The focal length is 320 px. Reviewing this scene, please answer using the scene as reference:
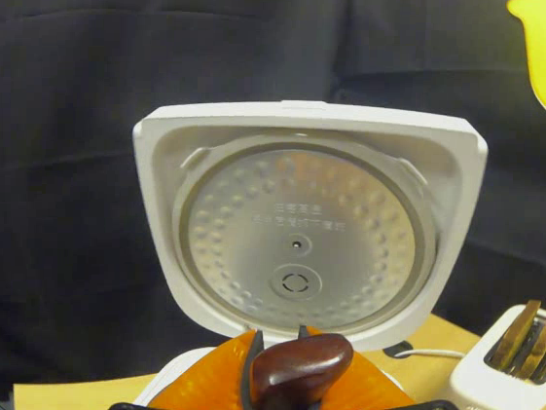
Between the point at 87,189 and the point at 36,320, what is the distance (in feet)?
1.331

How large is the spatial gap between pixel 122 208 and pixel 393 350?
624mm

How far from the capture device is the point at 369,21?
59.4cm

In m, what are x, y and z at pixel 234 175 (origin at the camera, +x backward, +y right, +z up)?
(-0.192, -0.024, 0.020)

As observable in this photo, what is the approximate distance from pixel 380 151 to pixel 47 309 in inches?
31.38

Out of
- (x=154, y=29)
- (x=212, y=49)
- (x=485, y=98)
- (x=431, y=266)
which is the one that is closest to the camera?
(x=431, y=266)

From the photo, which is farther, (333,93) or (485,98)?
(333,93)

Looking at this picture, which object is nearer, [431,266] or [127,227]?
[431,266]

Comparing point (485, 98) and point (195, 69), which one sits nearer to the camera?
point (485, 98)

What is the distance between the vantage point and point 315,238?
19.9 centimetres

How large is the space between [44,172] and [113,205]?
183 mm

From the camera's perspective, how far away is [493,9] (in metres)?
0.380

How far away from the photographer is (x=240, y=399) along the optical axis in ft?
0.267

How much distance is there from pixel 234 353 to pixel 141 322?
752 mm

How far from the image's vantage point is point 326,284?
0.700ft

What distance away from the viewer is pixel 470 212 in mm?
157

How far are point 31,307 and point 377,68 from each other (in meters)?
1.024

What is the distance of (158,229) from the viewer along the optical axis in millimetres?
215

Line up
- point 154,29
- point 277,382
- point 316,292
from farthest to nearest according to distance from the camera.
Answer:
point 154,29, point 316,292, point 277,382

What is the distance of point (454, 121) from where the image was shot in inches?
5.98

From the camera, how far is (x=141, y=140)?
7.13 inches

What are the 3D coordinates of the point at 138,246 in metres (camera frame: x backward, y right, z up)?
(-0.689, -0.318, -0.113)

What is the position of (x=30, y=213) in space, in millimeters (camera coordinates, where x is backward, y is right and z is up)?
(-540, -535, -25)
